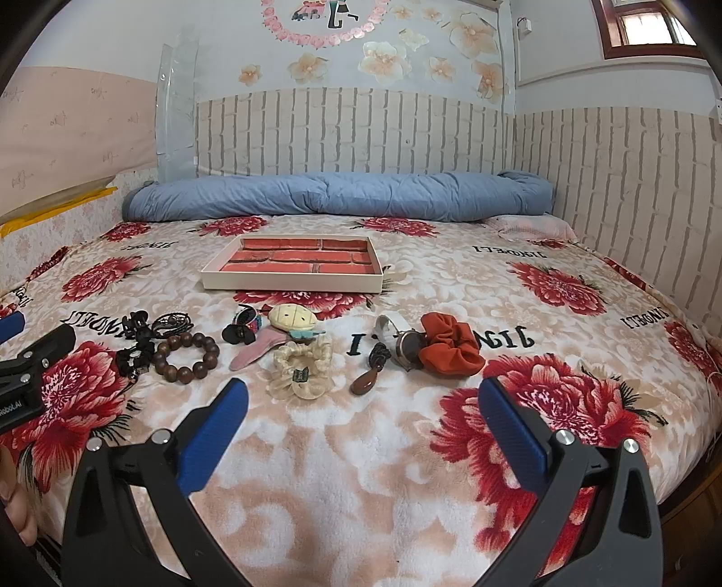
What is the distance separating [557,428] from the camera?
207 millimetres

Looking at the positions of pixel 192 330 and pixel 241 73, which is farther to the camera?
pixel 241 73

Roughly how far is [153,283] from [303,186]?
2.321 ft

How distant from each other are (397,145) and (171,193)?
1.139 m

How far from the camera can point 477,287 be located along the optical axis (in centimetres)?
51.8

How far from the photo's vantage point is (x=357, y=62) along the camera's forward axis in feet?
3.512

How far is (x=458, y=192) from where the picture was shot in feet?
3.328

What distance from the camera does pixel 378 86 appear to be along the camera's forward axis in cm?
114.6

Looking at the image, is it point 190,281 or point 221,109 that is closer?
point 190,281

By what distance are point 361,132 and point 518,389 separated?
139.2 cm

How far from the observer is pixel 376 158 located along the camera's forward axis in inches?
52.69

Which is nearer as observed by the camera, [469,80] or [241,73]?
[241,73]

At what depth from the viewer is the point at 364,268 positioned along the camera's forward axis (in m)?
0.577

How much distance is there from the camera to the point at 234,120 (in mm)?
1166

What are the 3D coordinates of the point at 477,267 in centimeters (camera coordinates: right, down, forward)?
(27.6, -7.0, 62.5)

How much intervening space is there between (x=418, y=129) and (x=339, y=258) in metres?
1.090

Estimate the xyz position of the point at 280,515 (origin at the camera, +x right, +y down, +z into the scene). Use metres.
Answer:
(-0.056, 0.152, 0.142)
